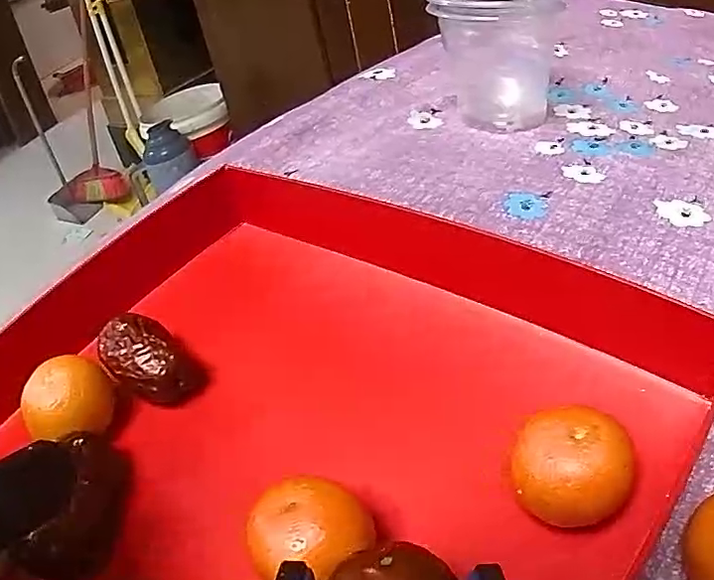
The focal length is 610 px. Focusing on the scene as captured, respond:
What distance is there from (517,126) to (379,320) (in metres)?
0.175

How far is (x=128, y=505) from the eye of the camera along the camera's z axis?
179 mm

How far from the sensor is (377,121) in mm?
362

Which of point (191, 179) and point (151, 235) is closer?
point (151, 235)

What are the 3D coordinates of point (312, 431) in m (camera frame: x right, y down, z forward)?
(-0.014, 0.044, 0.189)

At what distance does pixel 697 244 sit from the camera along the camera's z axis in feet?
0.767

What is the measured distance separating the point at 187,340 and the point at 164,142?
1.516 m

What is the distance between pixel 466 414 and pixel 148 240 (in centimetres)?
16.1

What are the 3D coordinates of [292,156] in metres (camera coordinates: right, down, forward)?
(-0.037, -0.077, 0.343)

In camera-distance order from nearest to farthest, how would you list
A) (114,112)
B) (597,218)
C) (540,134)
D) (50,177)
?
(597,218) < (540,134) < (114,112) < (50,177)

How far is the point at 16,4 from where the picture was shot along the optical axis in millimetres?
3687

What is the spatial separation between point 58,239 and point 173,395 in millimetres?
2114

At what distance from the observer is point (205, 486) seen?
18.0 centimetres

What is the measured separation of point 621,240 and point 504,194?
6.2cm

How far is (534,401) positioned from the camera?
182 millimetres

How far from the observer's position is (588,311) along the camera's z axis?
0.187 metres

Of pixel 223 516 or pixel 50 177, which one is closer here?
pixel 223 516

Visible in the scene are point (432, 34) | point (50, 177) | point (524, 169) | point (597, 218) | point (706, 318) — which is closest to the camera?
point (706, 318)

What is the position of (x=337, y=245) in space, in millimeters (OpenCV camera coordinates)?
(-8, -19, 259)

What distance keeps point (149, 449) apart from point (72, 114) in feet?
11.985

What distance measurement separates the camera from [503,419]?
0.179 metres

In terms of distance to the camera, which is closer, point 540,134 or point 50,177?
point 540,134

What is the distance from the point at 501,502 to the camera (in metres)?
0.157
